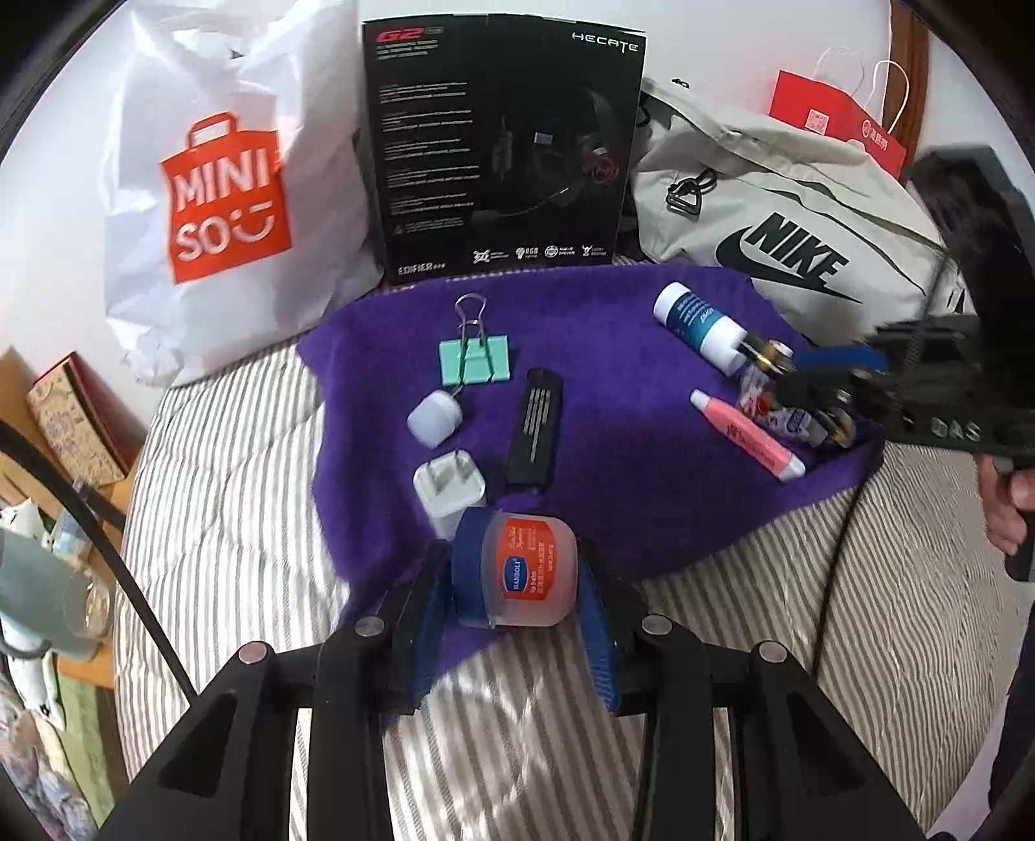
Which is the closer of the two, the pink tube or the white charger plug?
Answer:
The white charger plug
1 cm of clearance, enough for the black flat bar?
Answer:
No
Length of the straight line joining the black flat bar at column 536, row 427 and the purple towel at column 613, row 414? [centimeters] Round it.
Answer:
5 cm
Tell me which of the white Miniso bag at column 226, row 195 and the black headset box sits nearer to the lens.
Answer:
The white Miniso bag
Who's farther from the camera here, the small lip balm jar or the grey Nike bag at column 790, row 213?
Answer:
The grey Nike bag
